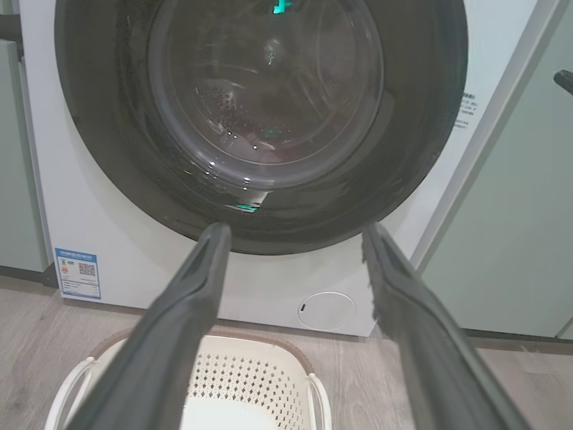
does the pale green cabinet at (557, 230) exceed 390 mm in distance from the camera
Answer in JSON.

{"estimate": true}

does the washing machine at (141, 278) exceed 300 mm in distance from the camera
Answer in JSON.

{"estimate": true}

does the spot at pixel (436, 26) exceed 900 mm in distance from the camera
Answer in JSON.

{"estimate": false}

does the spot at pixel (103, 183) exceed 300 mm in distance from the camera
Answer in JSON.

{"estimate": true}

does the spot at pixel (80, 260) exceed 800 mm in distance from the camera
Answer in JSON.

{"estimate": false}

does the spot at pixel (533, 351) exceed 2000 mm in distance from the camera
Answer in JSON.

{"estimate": false}

